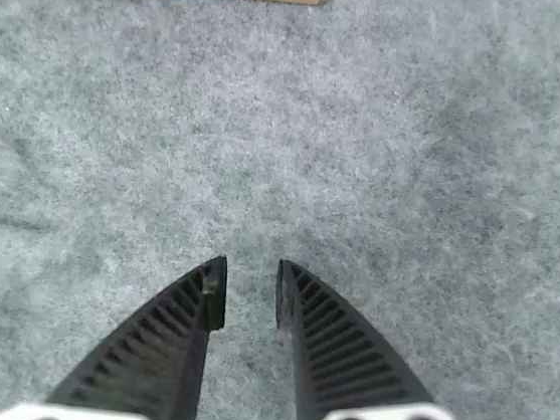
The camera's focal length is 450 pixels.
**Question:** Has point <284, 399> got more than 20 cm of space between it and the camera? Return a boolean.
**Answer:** False

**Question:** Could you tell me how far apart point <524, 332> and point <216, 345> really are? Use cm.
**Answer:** approx 9.9 cm

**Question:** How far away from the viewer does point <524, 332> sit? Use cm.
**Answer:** Its depth is about 14.9 cm.

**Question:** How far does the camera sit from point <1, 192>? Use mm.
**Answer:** 150 mm.

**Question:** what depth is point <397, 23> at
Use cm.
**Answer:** It's about 16.4 cm away.

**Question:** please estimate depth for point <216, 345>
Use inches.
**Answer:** 5.7 in, roughly.

